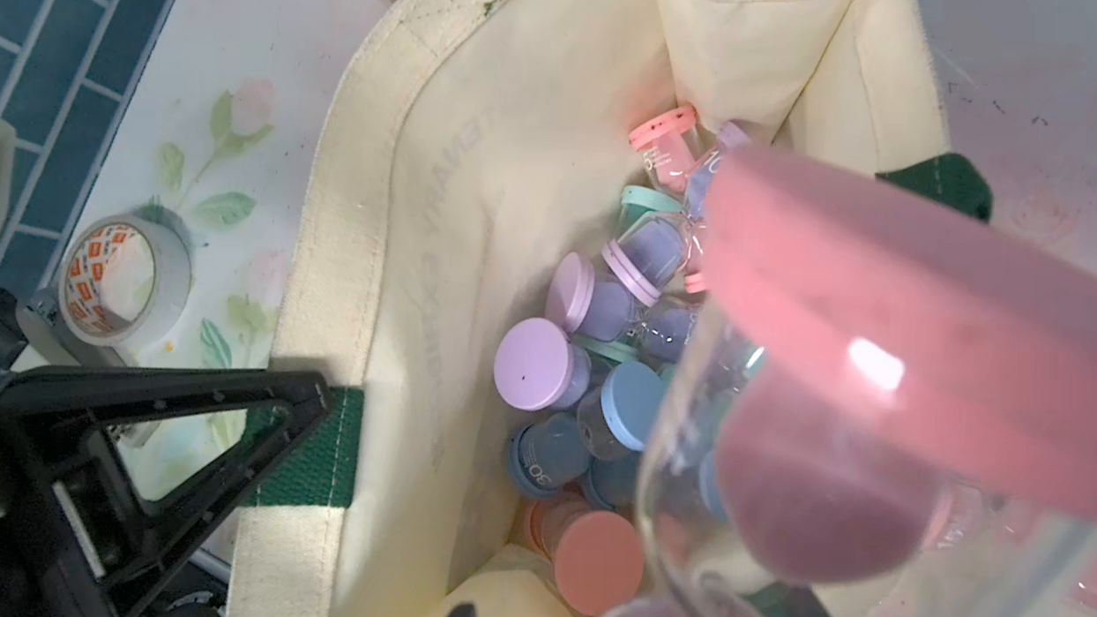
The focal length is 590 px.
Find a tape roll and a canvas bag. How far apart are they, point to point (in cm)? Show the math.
Tape roll: at (127, 262), depth ≈ 46.8 cm
Canvas bag: at (580, 19), depth ≈ 25.3 cm
Difference across the image ≈ 38.0 cm
Depth difference = 46.8 − 25.3 = 21.5 cm
Total distance = √(difference across the image² + depth difference²) = √(38.0² + 21.5²) = 43.7 cm
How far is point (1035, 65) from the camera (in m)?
0.384
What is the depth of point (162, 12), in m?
0.542
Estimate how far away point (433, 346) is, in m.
0.252
